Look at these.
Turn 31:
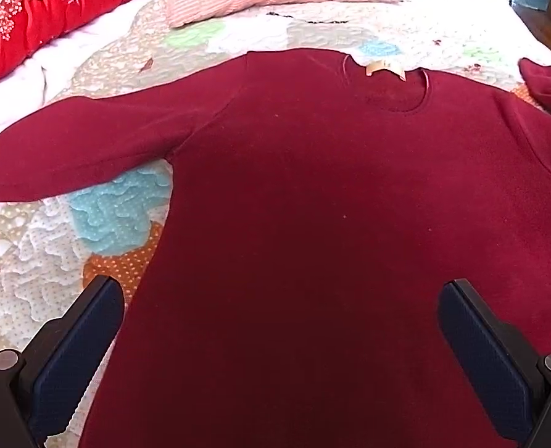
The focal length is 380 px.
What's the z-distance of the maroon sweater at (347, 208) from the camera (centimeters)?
It's 26.8cm away.
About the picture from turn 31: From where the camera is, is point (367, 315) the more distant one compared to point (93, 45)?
nope
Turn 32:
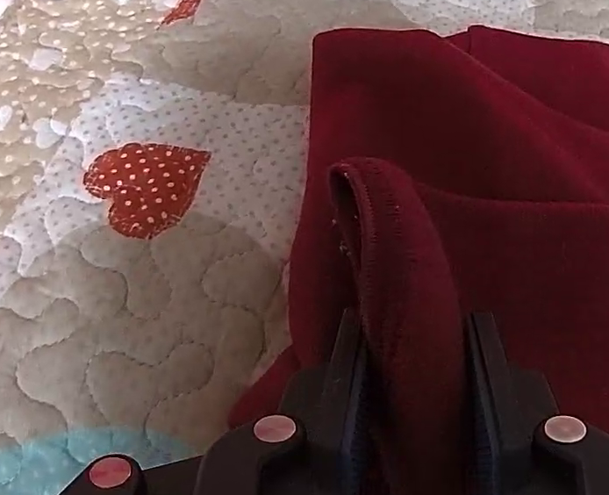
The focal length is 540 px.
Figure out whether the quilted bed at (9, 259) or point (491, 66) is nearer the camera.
That's the quilted bed at (9, 259).
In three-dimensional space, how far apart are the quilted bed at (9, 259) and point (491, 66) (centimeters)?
I'd say 19.0cm.
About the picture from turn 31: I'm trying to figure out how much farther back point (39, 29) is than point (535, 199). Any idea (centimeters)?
Roughly 15.0cm.
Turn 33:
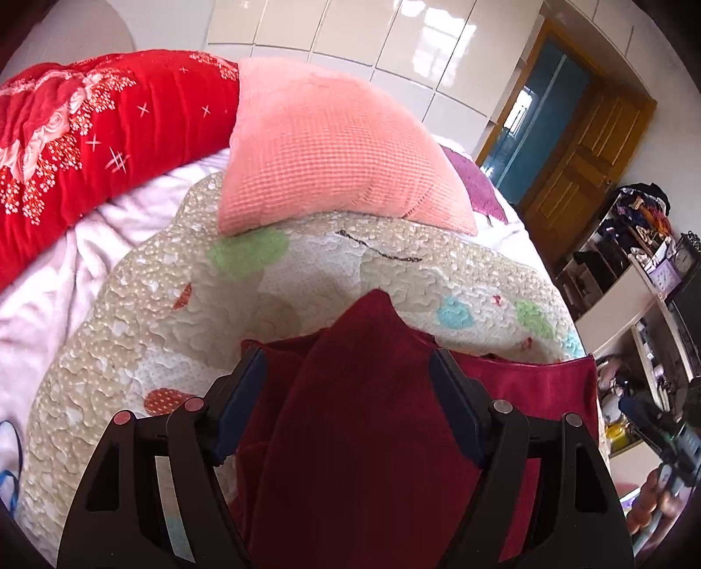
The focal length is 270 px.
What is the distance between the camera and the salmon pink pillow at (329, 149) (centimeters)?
Approximately 27.5cm.
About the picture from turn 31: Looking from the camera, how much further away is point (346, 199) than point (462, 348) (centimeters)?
It's 18.1cm deeper.
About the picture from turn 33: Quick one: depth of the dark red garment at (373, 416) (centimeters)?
16.7cm from the camera.
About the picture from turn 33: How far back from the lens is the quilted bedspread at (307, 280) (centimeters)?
Close to 27.7cm.
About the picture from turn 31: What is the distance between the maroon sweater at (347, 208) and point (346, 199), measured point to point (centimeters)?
My estimate is 0.9cm.
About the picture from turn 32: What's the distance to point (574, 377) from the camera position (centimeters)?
About 11.7cm from the camera.
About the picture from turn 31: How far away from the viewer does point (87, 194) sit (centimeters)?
Around 29.1cm.
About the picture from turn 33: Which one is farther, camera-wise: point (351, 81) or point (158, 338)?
Point (351, 81) is further away.
